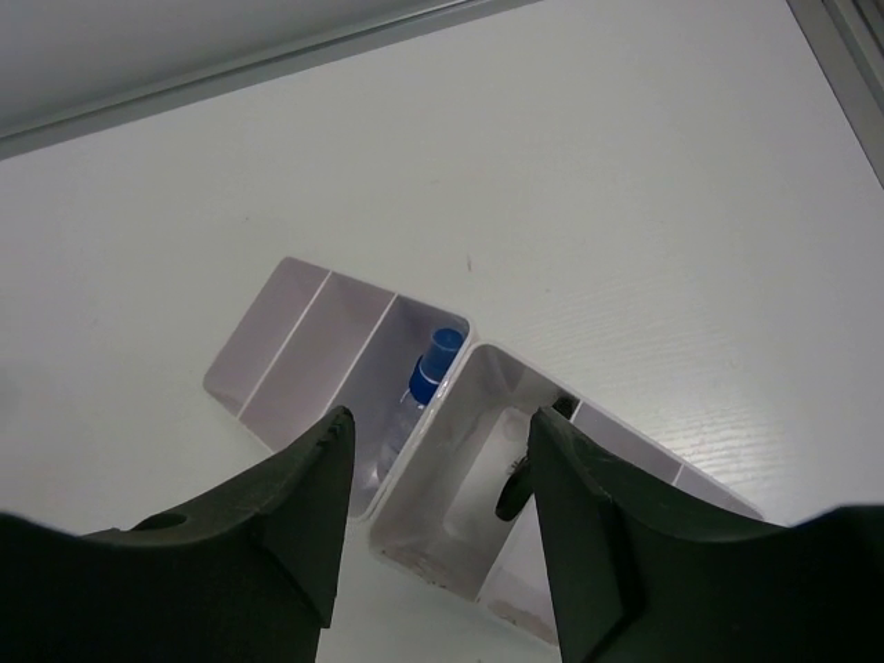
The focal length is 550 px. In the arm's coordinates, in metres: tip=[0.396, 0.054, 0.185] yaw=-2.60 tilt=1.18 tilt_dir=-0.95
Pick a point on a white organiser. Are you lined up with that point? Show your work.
White organiser: pixel (326, 339)
Going straight down, the gripper lands at: (506, 476)
Offset right in the picture ~ -0.095 m
Offset up in the picture ~ 0.076 m
Picture right, in the arm's axes = (cos(yaw), sin(yaw)) = (cos(-2.60), sin(-2.60)) = (-0.857, -0.516)
Picture up, in the arm's axes = (-sin(yaw), cos(yaw)) = (0.516, -0.857)
Move = offset right * picture right + offset up * picture up = -0.095 * (-0.857, -0.516) + 0.076 * (0.516, -0.857) = (0.121, -0.016) m
Target = tip + move = (0.396, 0.054) + (0.121, -0.016) = (0.517, 0.038) m
Distance to move = sqrt(0.121**2 + (-0.016)**2) = 0.122 m
Lined up (within 0.02 m)? 0.122 >= 0.02, so no
